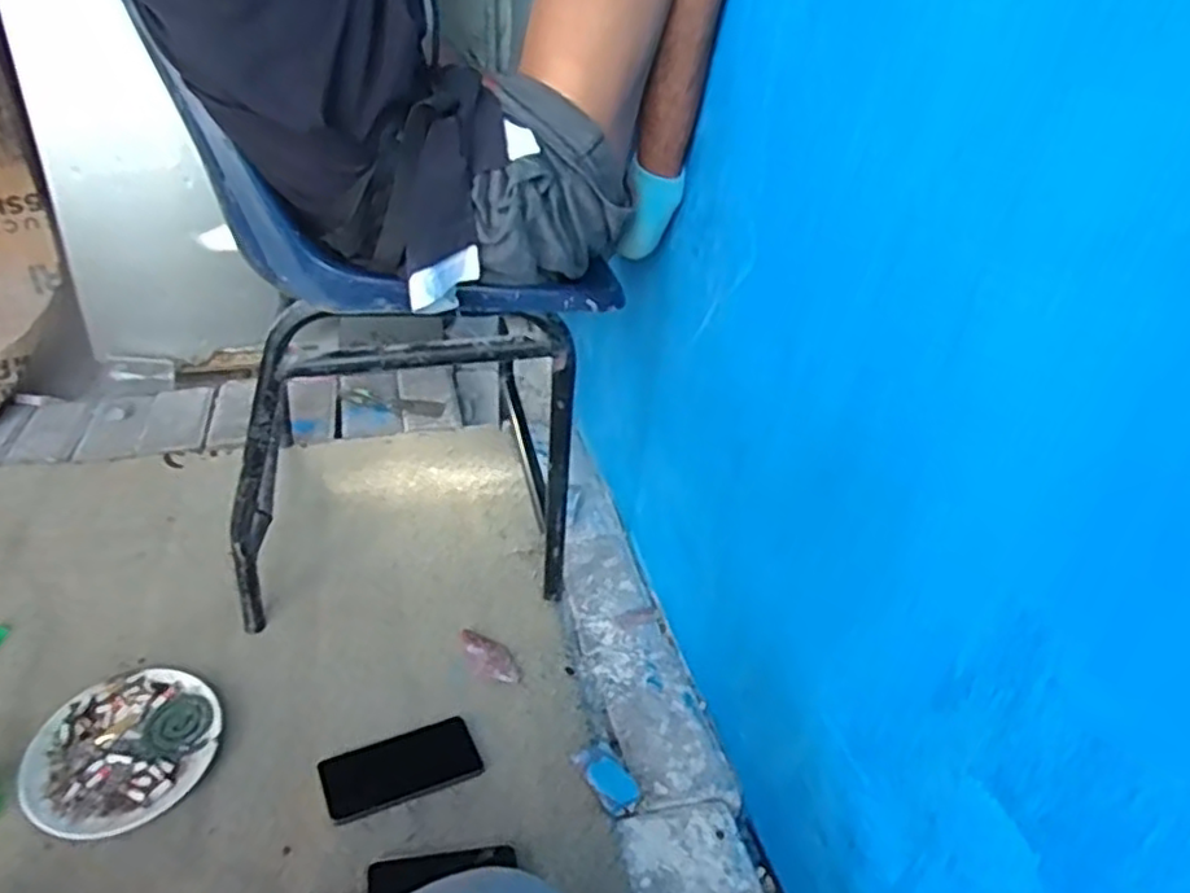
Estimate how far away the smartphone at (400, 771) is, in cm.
85.4
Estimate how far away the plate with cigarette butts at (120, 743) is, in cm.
87.7
